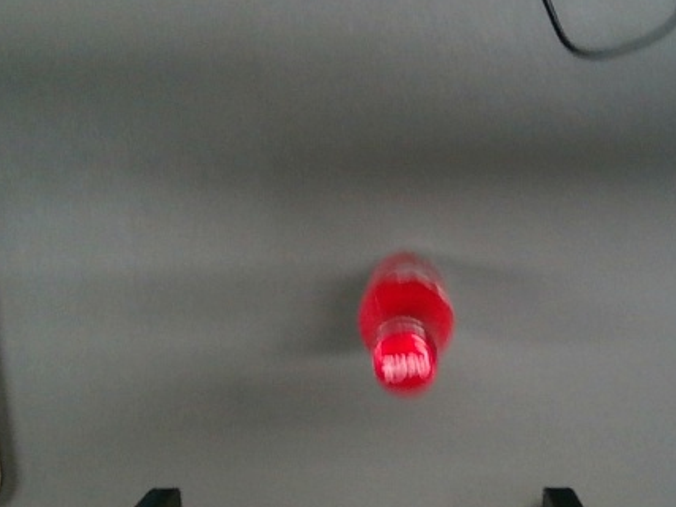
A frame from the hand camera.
depth separation the bottle at pixel (x=404, y=320) to point (x=309, y=268): 14.9 centimetres
point (x=425, y=26) distance from viewpoint: 39.5 centimetres
camera-to-point (x=106, y=333) distance: 44.5 centimetres
